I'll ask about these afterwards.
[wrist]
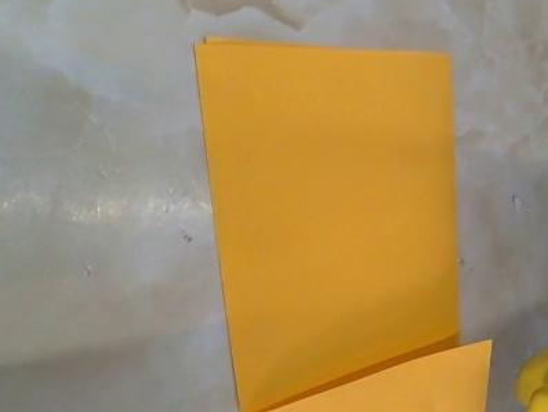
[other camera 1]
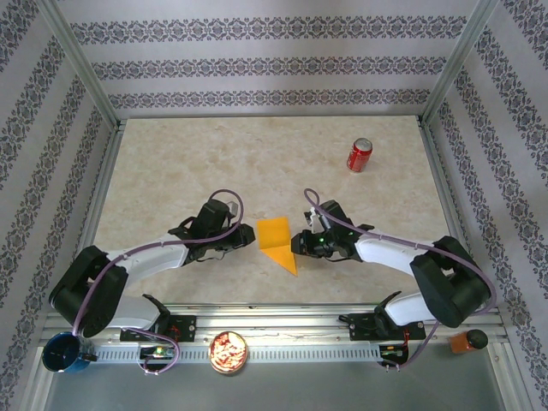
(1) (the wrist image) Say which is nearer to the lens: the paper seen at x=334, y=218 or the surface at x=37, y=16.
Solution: surface at x=37, y=16
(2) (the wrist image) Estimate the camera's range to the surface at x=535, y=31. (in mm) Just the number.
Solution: 237
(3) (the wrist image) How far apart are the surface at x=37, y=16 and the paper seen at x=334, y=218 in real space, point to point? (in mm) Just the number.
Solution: 94
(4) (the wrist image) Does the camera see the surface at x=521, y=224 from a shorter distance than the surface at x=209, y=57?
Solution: No
